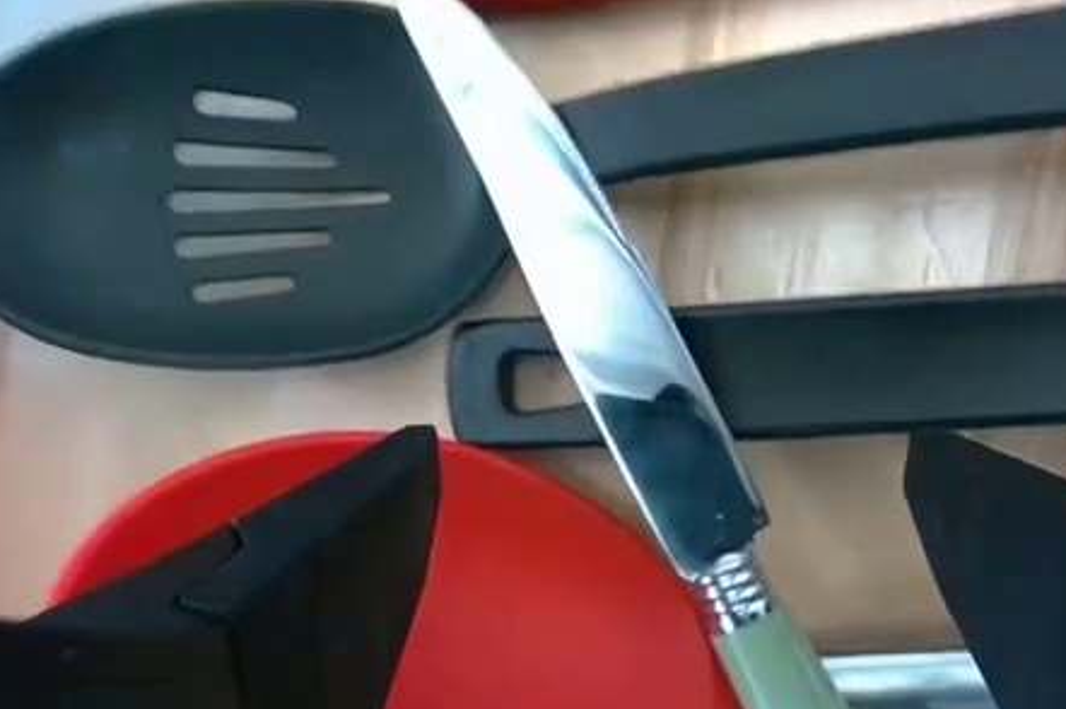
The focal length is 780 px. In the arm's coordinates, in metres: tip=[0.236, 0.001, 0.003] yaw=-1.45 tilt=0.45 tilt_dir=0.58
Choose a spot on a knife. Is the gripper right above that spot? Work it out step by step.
Knife: at (601, 302)
Going straight down, the gripper lands at: (677, 459)
Offset right in the image: about -0.010 m
Offset up in the image: about 0.021 m
Image right, in the arm's axes = (cos(yaw), sin(yaw)) = (cos(-1.45), sin(-1.45)) = (0.121, -0.993)
Image up, in the arm's axes = (-sin(yaw), cos(yaw)) = (0.993, 0.121)
Move = offset right * image right + offset up * image up = -0.010 * (0.121, -0.993) + 0.021 * (0.993, 0.121) = (0.020, 0.012) m
New position = tip + move = (0.236, 0.001) + (0.020, 0.012) = (0.256, 0.013) m
Distance to move = sqrt(0.020^2 + 0.012^2) = 0.023 m
Lined up (within 0.02 m)? 0.023 >= 0.02, so no
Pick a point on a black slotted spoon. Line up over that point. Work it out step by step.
Black slotted spoon: at (203, 206)
Going straight down, the gripper lands at: (677, 459)
Offset right in the image: about -0.079 m
Offset up in the image: about 0.040 m
Image right, in the arm's axes = (cos(yaw), sin(yaw)) = (cos(-1.45), sin(-1.45)) = (0.121, -0.993)
Image up, in the arm's axes = (-sin(yaw), cos(yaw)) = (0.993, 0.121)
Move = offset right * image right + offset up * image up = -0.079 * (0.121, -0.993) + 0.040 * (0.993, 0.121) = (0.030, 0.083) m
New position = tip + move = (0.236, 0.001) + (0.030, 0.083) = (0.266, 0.084) m
Distance to move = sqrt(0.030^2 + 0.083^2) = 0.088 m
Lined up already (within 0.02 m)? 0.088 >= 0.02, so no
